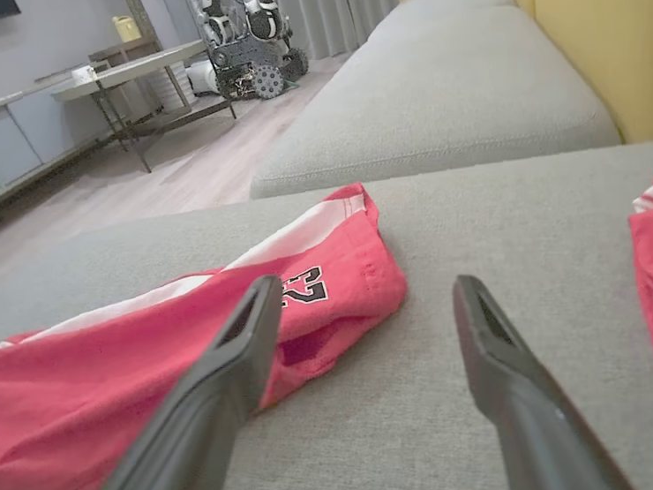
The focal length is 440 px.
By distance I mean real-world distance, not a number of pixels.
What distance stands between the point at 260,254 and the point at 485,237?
160mm

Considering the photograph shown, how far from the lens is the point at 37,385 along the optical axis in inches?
10.44

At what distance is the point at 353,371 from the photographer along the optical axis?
0.801 feet

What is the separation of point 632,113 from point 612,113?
66 millimetres

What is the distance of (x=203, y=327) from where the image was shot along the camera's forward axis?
27.3 cm

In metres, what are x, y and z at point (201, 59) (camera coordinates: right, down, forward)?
(-0.946, -1.415, 3.428)

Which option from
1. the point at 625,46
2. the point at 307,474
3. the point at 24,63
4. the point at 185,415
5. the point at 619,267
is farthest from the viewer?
the point at 24,63

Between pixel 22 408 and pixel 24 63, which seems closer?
pixel 22 408

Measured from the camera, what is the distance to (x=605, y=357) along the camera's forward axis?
199 mm

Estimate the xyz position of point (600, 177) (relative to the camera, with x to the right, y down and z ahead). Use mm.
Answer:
(220, -54, 332)

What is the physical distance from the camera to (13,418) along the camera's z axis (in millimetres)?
247

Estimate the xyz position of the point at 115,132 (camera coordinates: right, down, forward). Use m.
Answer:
(-1.222, -0.651, 2.641)

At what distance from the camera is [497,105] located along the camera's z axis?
60.8 cm

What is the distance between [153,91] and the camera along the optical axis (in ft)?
11.03

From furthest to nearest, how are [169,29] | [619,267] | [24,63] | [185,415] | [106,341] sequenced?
[169,29] > [24,63] > [106,341] > [619,267] > [185,415]

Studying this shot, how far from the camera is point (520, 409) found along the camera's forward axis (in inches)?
2.86

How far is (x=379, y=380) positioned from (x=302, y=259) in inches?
3.96

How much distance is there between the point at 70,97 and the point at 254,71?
3.715ft

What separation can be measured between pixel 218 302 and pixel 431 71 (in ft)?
2.28

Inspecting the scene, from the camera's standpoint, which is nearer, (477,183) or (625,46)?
(477,183)

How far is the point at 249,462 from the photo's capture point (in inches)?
8.76

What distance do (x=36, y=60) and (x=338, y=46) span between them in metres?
2.07
